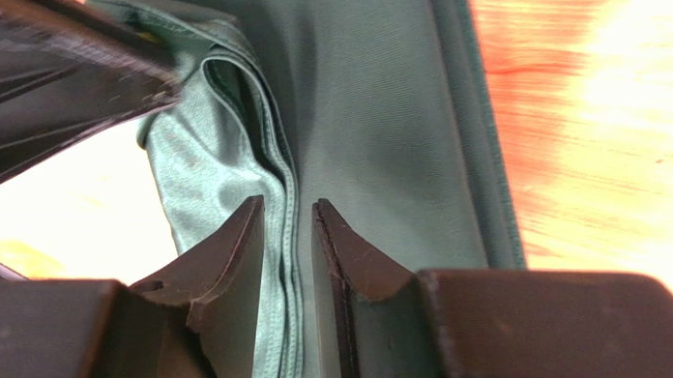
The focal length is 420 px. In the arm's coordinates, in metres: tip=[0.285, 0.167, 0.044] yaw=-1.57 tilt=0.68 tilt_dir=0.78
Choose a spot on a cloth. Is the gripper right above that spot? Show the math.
Cloth: at (353, 87)
Where the gripper would land: (324, 171)
Gap right in the image ≈ 0.011 m
Gap up in the image ≈ 0.037 m
Image right, in the arm's axes = (cos(yaw), sin(yaw)) = (cos(-1.57), sin(-1.57)) = (0.001, -1.000)
Image up, in the arm's axes = (-sin(yaw), cos(yaw)) = (1.000, 0.001)
Move = gap right × image right + gap up × image up = 0.011 × (0.001, -1.000) + 0.037 × (1.000, 0.001) = (0.037, -0.011) m
New position = tip + move = (0.285, 0.167) + (0.037, -0.011) = (0.322, 0.156) m
Length of the move = √(0.037² + (-0.011)²) = 0.039 m
Lined up (within 0.02 m)? 0.039 ≥ 0.02, so no
